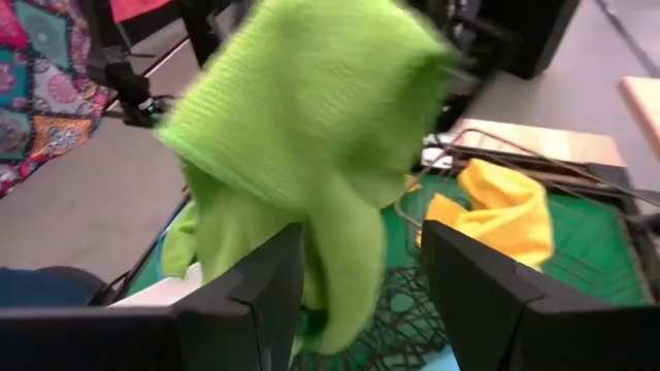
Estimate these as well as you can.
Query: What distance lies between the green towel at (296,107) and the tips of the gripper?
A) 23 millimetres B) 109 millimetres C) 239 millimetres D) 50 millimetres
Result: D
